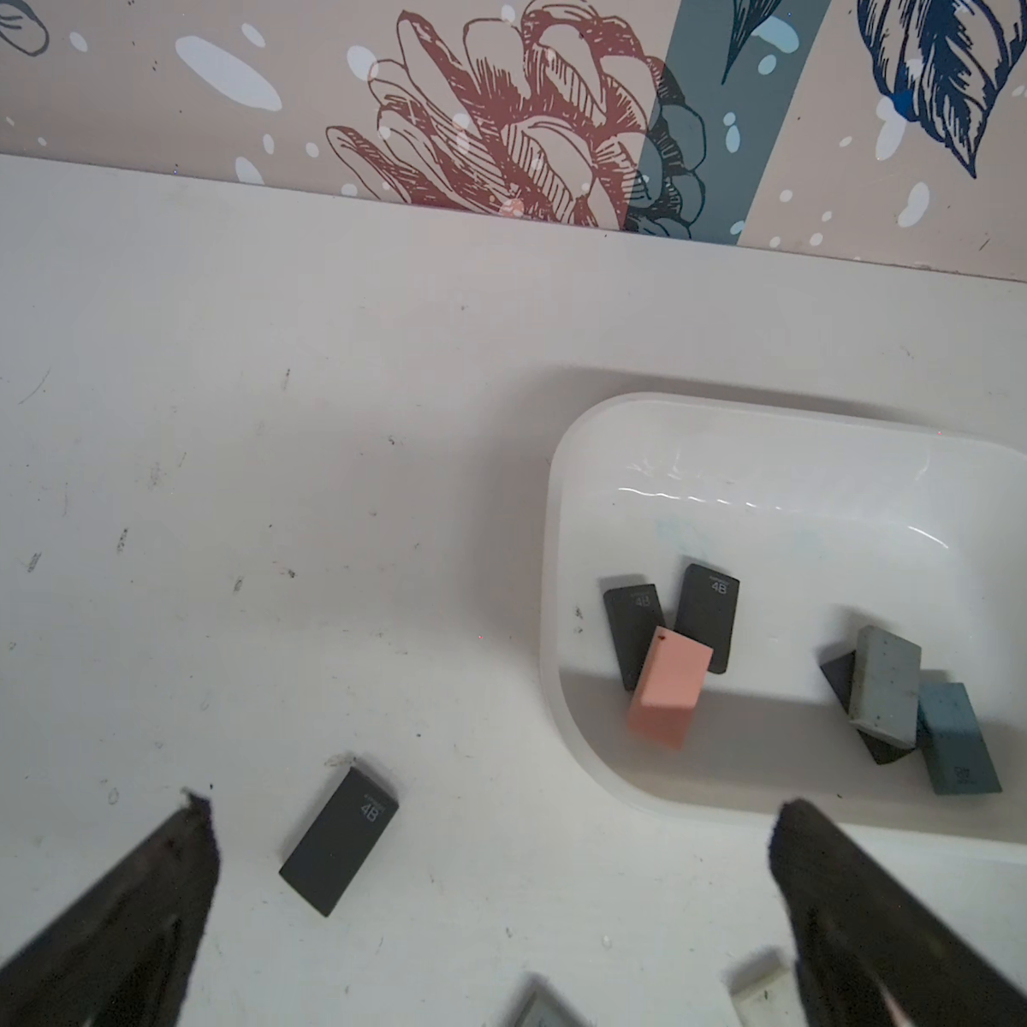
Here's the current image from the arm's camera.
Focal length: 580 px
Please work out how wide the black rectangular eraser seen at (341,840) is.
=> 1.0 inches
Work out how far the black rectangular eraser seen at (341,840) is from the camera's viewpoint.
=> 9.0 inches
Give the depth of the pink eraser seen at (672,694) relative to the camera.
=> 9.9 inches
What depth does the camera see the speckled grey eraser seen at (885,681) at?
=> 10.1 inches
